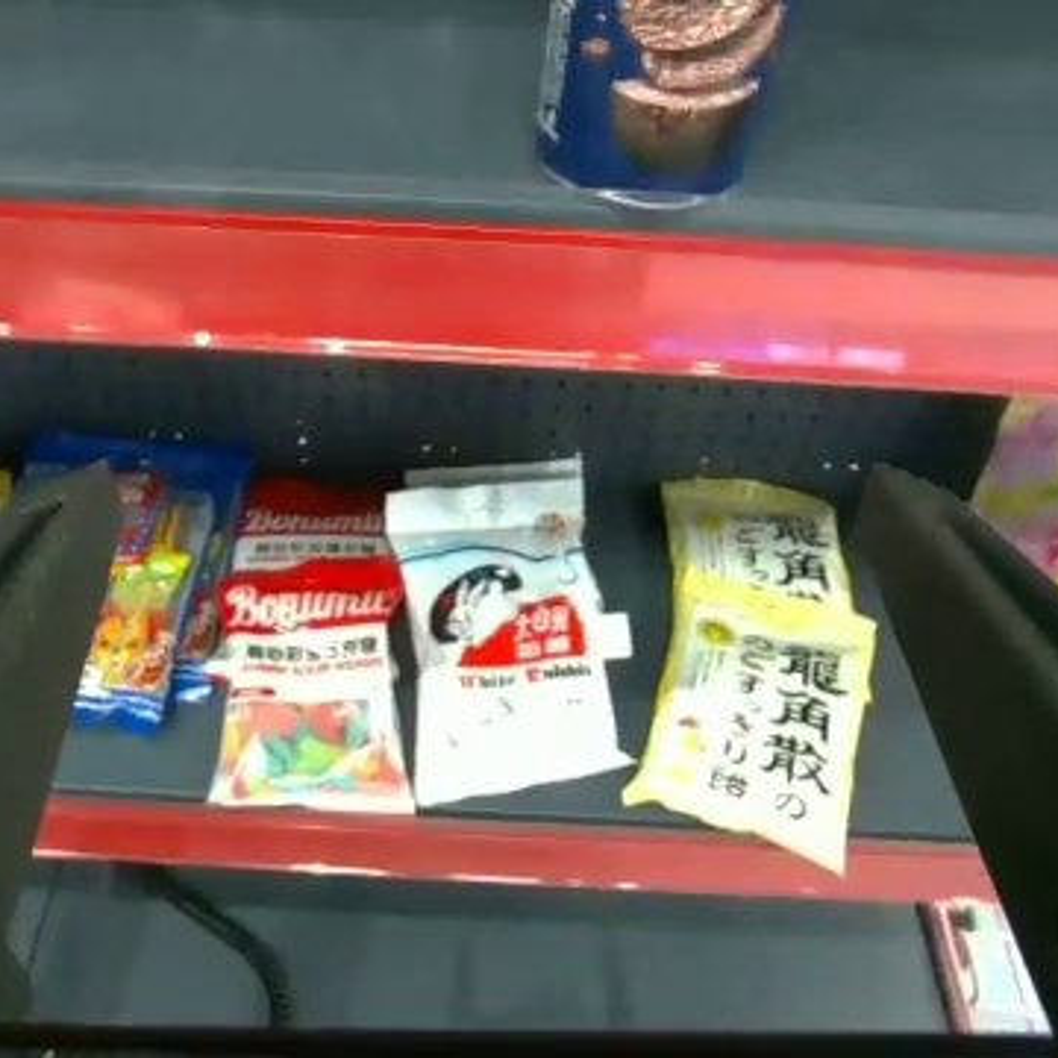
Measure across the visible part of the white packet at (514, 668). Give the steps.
True size ≈ 20.8 cm
Endpoints: (496, 487), (527, 785)
Apparent size = √((527 − 496)² + (785 − 487)²) = 300 px
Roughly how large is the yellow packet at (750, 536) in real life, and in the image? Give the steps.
True size ≈ 12.7 cm
Endpoints: (668, 522), (839, 552)
Apparent size = √((839 − 668)² + (552 − 522)²) = 174 px
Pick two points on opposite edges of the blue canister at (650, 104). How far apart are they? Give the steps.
True size ≈ 5.9 cm
Endpoints: (542, 104), (753, 104)
Apparent size = 753 − 542 = 211 px
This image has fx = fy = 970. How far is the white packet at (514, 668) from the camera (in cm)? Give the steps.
Distance = focal length × true size ÷ apparent size = 970 × 20.8 ÷ 300 = 67.3 cm
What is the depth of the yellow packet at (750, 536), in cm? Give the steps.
Distance = focal length × true size ÷ apparent size = 970 × 12.7 ÷ 174 = 70.8 cm
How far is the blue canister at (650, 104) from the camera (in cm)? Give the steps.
Distance = focal length × true size ÷ apparent size = 970 × 5.9 ÷ 211 = 27.1 cm
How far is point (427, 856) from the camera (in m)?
0.61
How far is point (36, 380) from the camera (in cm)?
73.1
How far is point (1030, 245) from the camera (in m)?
0.28
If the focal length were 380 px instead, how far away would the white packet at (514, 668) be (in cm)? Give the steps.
Distance = focal length × true size ÷ apparent size = 380 × 20.8 ÷ 300 = 26.3 cm
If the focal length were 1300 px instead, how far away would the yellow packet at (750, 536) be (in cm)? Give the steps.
Distance = focal length × true size ÷ apparent size = 1300 × 12.7 ÷ 174 = 94.9 cm
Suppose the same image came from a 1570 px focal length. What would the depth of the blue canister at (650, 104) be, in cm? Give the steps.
Distance = focal length × true size ÷ apparent size = 1570 × 5.9 ÷ 211 = 43.9 cm
